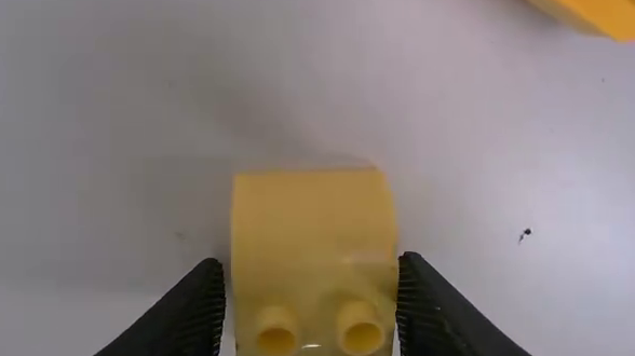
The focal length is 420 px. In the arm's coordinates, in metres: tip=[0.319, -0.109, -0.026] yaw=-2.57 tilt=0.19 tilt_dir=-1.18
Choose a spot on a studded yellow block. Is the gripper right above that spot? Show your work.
Studded yellow block: pixel (315, 267)
Going straight down, the gripper lands at: (311, 278)
Error right in the picture: about 0.000 m
Error up in the picture: about 0.013 m
Picture right, in the arm's axes = (cos(yaw), sin(yaw)) = (cos(-2.57), sin(-2.57)) = (-0.841, -0.541)
Picture up, in the arm's axes = (-sin(yaw), cos(yaw)) = (0.541, -0.841)
Move = error right * picture right + error up * picture up = 0.000 * (-0.841, -0.541) + 0.013 * (0.541, -0.841) = (0.007, -0.011) m
Target = tip + move = (0.319, -0.109) + (0.007, -0.011) = (0.326, -0.120) m
Length of the move = sqrt(0.007^2 + (-0.011)^2) = 0.013 m
Lined up (within 0.02 m)? 0.013 < 0.02, so yes
